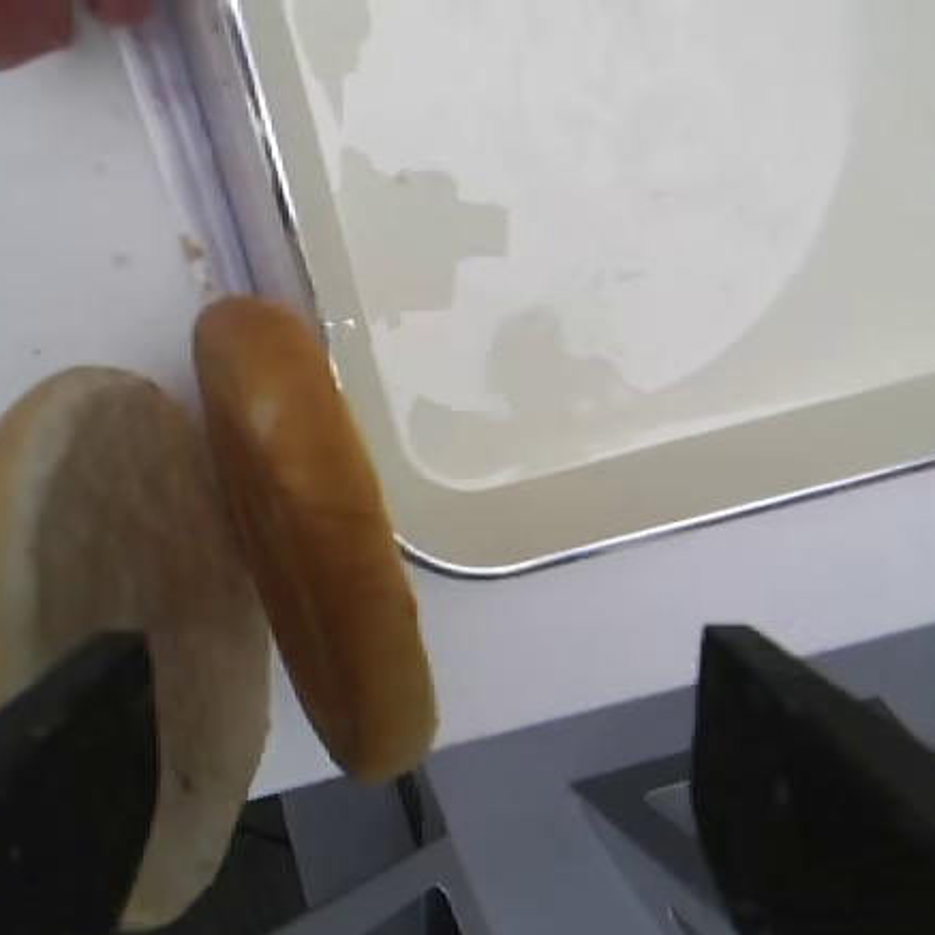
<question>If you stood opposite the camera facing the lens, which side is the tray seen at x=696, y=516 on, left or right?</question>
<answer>left</answer>
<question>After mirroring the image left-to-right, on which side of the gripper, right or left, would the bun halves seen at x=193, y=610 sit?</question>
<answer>right</answer>
